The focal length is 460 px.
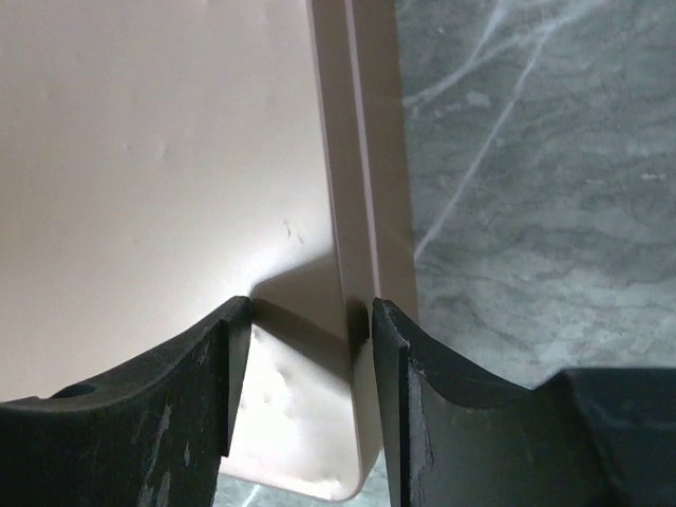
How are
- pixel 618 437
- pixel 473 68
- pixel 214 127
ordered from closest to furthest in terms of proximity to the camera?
1. pixel 618 437
2. pixel 214 127
3. pixel 473 68

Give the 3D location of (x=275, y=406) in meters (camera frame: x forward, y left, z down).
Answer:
(0.157, 0.022, 0.052)

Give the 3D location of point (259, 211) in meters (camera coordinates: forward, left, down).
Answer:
(0.144, 0.025, -0.013)

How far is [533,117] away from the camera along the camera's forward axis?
0.563ft

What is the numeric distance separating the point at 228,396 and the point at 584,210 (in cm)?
14.2

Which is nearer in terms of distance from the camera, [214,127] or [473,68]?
[214,127]

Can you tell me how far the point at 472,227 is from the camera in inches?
7.49

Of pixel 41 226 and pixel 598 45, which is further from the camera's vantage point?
pixel 41 226

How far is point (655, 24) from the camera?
0.151 meters

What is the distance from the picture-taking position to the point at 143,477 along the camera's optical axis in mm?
65

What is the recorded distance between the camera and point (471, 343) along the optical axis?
0.203 meters

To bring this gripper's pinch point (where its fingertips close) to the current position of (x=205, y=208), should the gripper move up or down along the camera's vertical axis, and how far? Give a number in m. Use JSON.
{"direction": "up", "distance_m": 0.033}

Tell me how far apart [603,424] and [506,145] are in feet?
0.532

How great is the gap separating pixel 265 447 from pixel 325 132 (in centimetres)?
11.0

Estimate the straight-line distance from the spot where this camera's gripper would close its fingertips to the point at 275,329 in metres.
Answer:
0.014

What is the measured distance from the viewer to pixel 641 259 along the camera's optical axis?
0.552 feet

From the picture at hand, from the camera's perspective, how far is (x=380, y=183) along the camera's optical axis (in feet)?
0.546

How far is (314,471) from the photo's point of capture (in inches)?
6.11

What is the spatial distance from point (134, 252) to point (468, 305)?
137 millimetres

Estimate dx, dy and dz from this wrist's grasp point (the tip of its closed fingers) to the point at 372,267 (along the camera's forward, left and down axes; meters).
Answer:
(0.009, -0.020, -0.013)

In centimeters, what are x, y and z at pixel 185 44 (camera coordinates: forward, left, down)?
(14.4, 4.9, -6.6)

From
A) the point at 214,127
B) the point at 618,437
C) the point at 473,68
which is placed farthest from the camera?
the point at 473,68

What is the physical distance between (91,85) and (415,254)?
0.471 ft

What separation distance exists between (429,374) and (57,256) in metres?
0.171

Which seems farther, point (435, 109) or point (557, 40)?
point (435, 109)

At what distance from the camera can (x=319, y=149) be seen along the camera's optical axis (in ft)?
0.435

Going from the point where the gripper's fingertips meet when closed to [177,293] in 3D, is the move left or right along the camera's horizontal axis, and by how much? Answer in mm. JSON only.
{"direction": "left", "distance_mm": 49}
